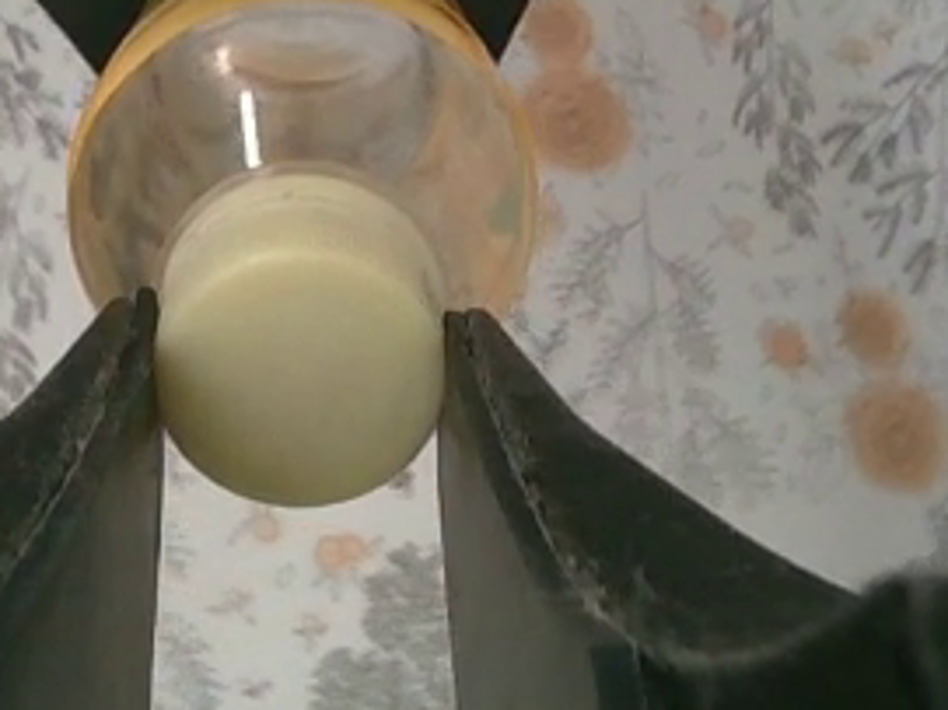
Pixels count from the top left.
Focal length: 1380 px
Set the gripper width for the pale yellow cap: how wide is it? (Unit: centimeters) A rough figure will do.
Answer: around 3 cm
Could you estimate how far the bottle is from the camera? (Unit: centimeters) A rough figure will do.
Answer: around 17 cm
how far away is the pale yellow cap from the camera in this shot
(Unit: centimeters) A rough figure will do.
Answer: around 13 cm
